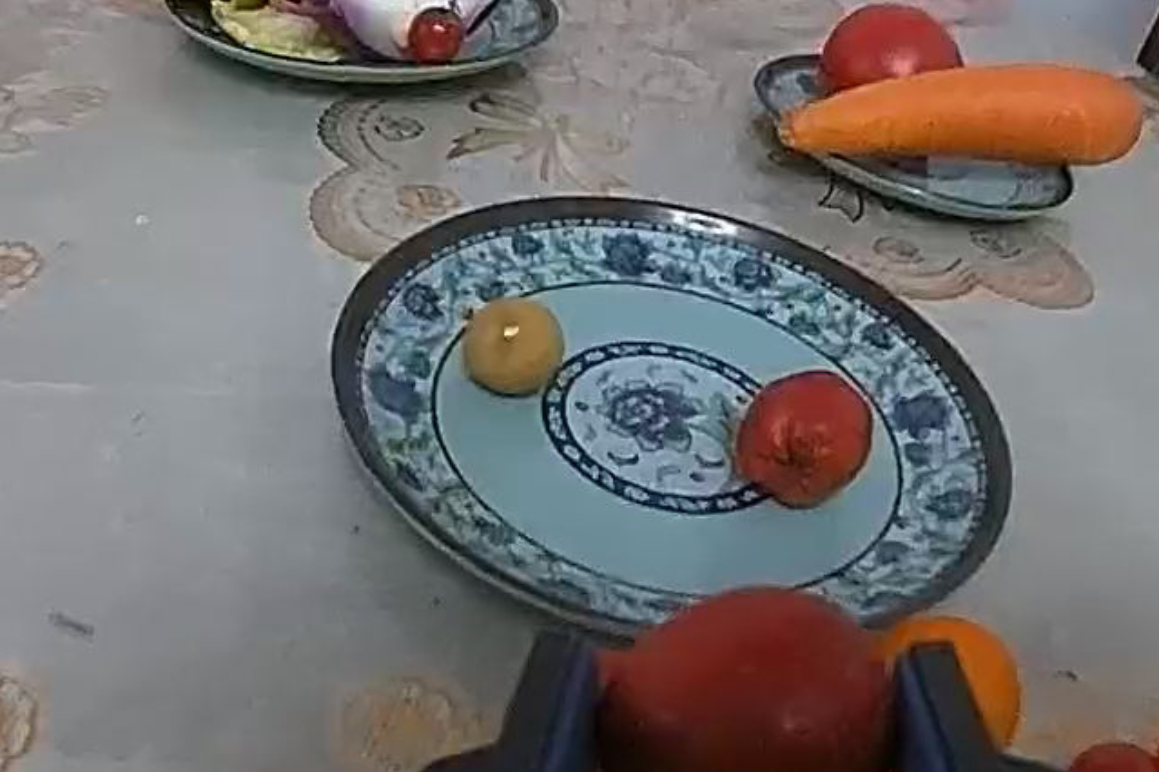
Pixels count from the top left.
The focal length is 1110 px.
> If a scanner read the photo column by column starting from the left, which would it reach first: the small red fruit at 804,437 or the small yellow fruit at 514,347?
The small yellow fruit
> If a vertical line swept across the image from right to left, which would it hit last: the small yellow fruit at 514,347 or the red apple?
The small yellow fruit
> If a scanner read this picture from top to bottom, which of the small yellow fruit at 514,347 or the red apple would get scanned first?
The small yellow fruit
